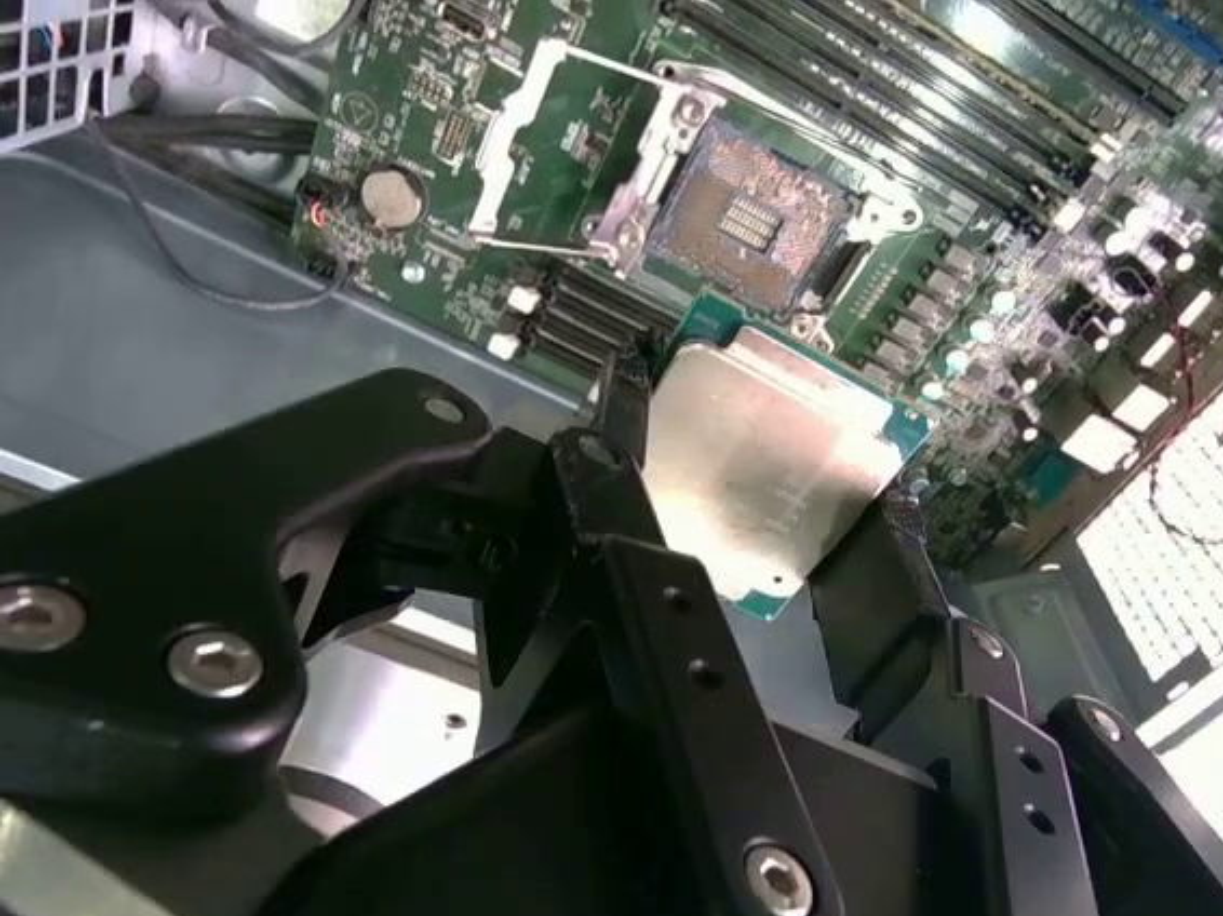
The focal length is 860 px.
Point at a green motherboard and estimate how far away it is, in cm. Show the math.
Pixel: (947, 193)
Edges: (355, 280), (1219, 280)
Size in pixels = 1219 - 355 = 864 px
Actual size ≈ 31.2 cm
Distance = focal length × actual size / size in pixels = 860 × 31.2 / 864 = 31.1 cm
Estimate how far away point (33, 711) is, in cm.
5.3
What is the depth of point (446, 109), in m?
0.28
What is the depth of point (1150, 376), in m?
0.30
